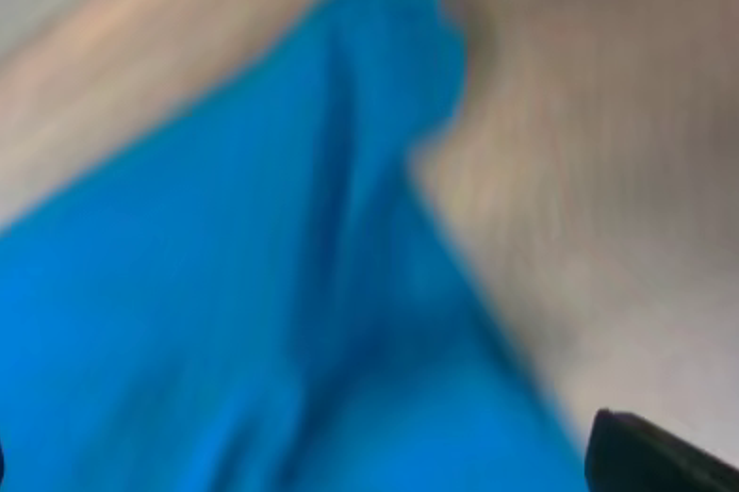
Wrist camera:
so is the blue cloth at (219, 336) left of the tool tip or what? Yes
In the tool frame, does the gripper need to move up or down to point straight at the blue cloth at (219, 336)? Down
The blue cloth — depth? Approx. 270 mm
